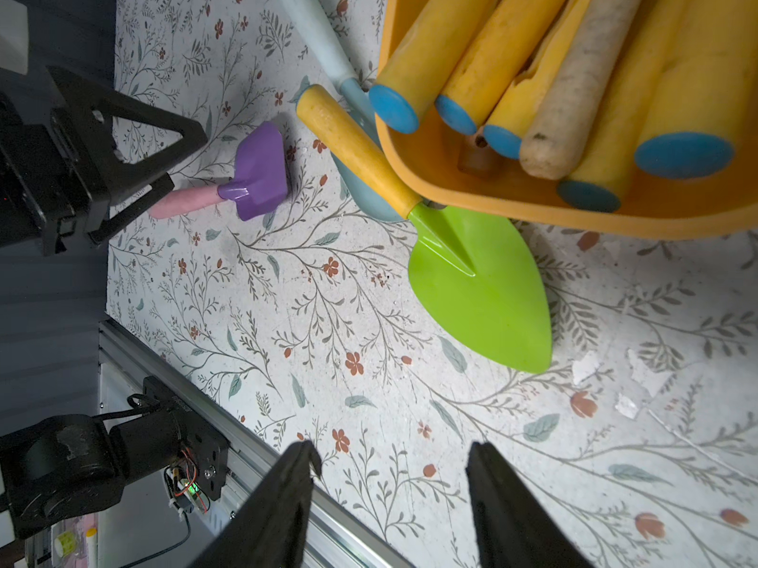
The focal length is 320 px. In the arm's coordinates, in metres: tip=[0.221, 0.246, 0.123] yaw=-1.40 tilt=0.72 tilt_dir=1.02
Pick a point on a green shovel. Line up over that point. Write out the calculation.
Green shovel: at (472, 271)
Where the gripper would land: (502, 365)
Offset right in the picture ~ -0.017 m
Offset up in the picture ~ 0.053 m
Picture right, in the arm's axes = (cos(yaw), sin(yaw)) = (cos(-1.40), sin(-1.40)) = (0.170, -0.985)
Picture up, in the arm's axes = (-sin(yaw), cos(yaw)) = (0.985, 0.170)
Move = offset right * picture right + offset up * picture up = -0.017 * (0.170, -0.985) + 0.053 * (0.985, 0.170) = (0.049, 0.026) m
Goal = tip + move = (0.221, 0.246) + (0.049, 0.026) = (0.270, 0.272) m
Distance to move = sqrt(0.049**2 + 0.026**2) = 0.055 m
Already lined up (within 0.02 m)? 0.055 >= 0.02, so no
